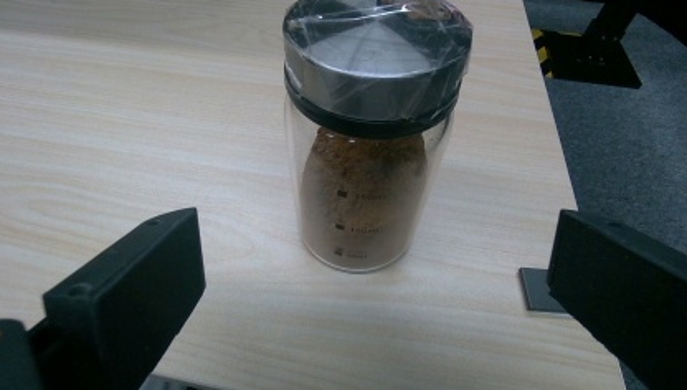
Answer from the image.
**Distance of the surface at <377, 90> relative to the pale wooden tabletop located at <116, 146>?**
Around 7 inches.

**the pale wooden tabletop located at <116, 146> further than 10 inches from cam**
No.

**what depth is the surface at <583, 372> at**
Around 5 inches.

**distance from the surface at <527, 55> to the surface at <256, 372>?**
Around 10 inches.

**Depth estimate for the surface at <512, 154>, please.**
Around 8 inches.

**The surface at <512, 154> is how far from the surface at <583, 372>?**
Around 4 inches.

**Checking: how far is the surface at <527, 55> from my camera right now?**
Around 10 inches.

